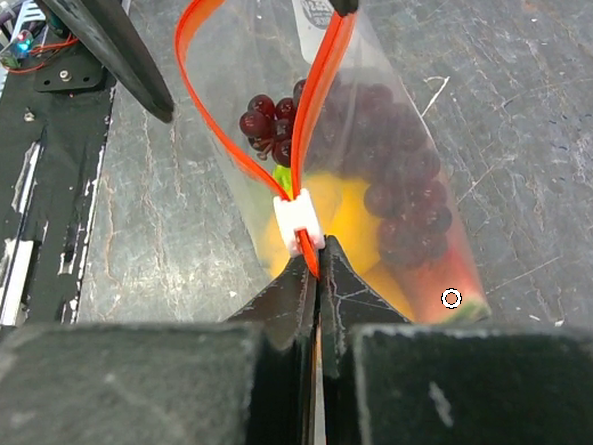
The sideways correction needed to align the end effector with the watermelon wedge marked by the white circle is 0.098 metres right.
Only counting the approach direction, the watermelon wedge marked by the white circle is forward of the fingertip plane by 0.067 metres.
